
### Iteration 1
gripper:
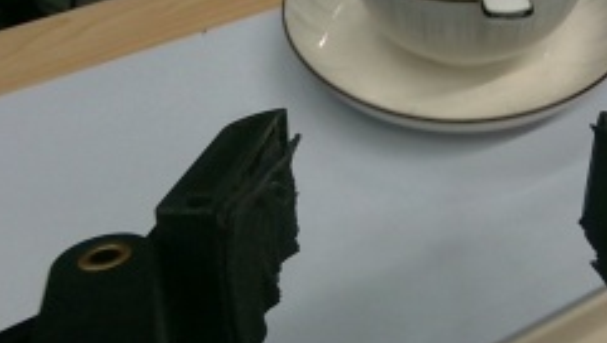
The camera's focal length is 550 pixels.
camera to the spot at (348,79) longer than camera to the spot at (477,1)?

yes

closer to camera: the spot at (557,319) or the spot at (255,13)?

the spot at (557,319)


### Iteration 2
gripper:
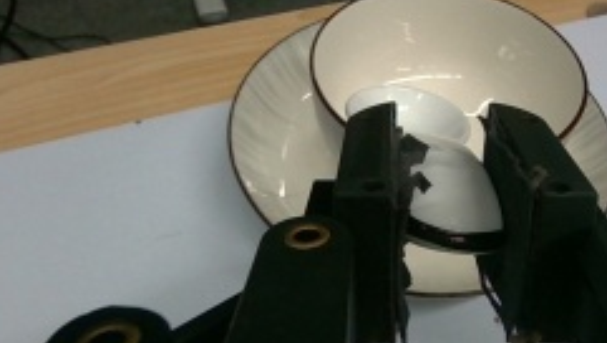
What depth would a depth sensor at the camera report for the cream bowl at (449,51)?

10.2 inches


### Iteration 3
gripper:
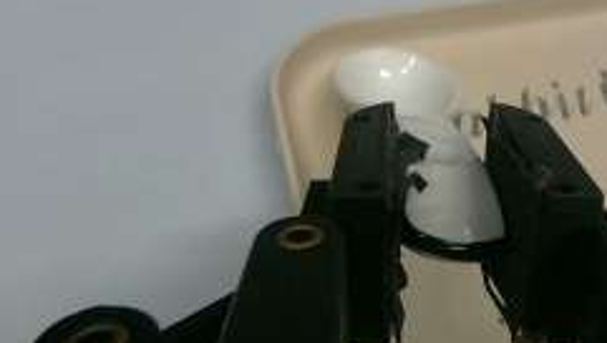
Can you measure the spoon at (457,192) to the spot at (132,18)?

7.1 inches

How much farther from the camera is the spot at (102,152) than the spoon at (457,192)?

4.0 inches

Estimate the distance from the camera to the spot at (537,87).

7.7 inches

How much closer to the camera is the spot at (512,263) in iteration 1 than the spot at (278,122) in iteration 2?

2.4 inches


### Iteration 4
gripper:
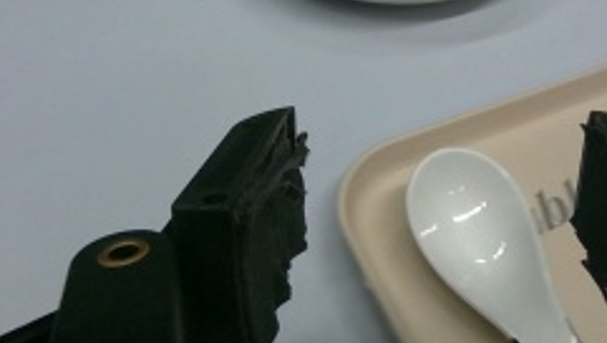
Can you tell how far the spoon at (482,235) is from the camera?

7.7 inches

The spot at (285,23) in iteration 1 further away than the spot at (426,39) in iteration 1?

yes

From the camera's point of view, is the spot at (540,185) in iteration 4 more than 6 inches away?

yes

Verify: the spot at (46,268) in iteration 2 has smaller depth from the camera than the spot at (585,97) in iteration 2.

no

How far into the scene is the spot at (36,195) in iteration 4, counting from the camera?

9.3 inches

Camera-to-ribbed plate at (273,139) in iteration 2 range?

10.6 inches

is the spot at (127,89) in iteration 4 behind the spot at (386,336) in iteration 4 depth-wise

yes

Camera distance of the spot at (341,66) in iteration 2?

9.6 inches

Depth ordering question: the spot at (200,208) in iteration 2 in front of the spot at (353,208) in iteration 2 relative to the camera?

no

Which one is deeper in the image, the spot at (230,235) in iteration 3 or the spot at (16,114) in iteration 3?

the spot at (16,114) in iteration 3

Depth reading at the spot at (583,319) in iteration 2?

3.0 inches

